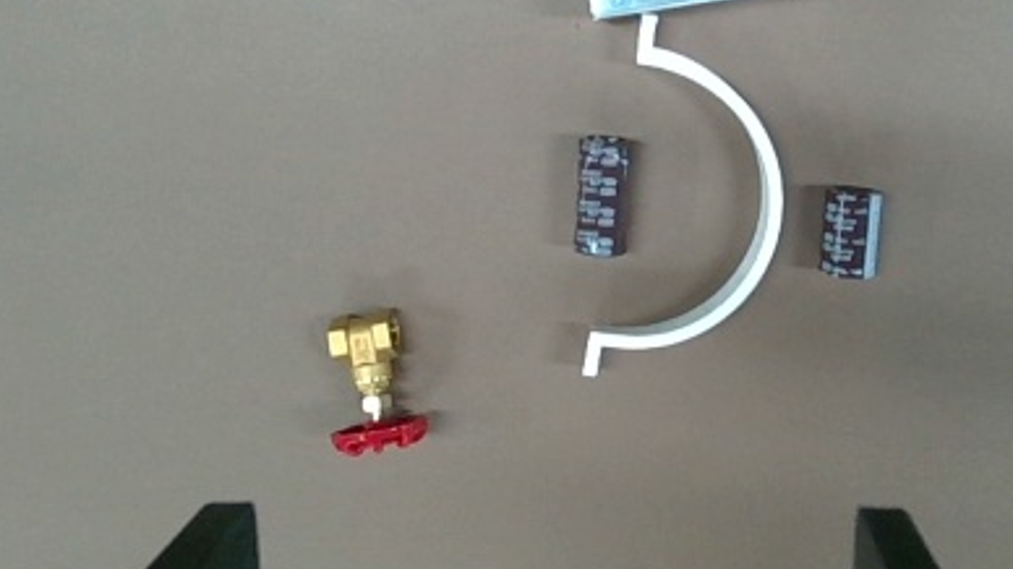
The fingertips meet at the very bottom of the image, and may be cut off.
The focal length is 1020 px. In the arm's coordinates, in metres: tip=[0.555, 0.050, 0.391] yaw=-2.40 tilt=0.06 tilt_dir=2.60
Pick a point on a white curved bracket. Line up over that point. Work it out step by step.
White curved bracket: at (701, 319)
Where the gripper would land: (588, 198)
Offset right in the image ≈ 0.059 m
Offset up in the image ≈ -0.069 m
Image right, in the arm's axes = (cos(yaw), sin(yaw)) = (cos(-2.40), sin(-2.40)) = (-0.737, -0.675)
Image up, in the arm's axes = (-sin(yaw), cos(yaw)) = (0.675, -0.737)
Move = offset right * image right + offset up * image up = 0.059 * (-0.737, -0.675) + (-0.069) * (0.675, -0.737) = (-0.090, 0.011) m
New position = tip + move = (0.555, 0.050) + (-0.090, 0.011) = (0.465, 0.061) m
Distance to move = sqrt((-0.090)^2 + 0.011^2) = 0.091 m
Already lined up (within 0.02 m)? 0.091 >= 0.02, so no
